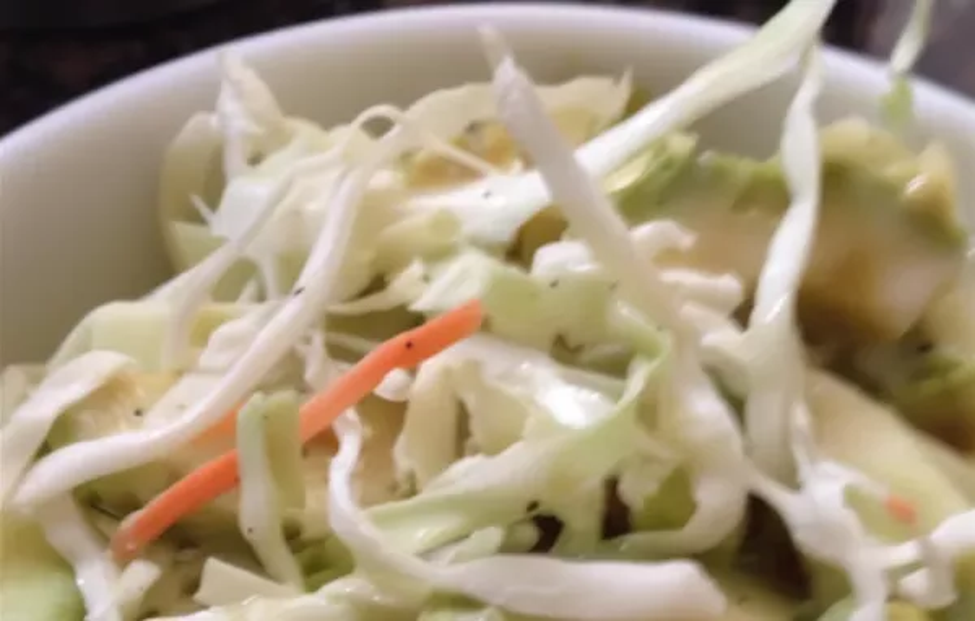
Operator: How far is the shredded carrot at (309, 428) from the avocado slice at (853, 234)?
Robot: 72 millimeters
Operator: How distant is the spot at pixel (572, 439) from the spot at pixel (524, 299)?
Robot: 22 millimeters
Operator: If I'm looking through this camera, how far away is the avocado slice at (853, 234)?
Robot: 250 millimeters
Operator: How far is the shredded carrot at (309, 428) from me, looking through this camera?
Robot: 235 millimeters
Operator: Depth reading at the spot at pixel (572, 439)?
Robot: 224 millimeters
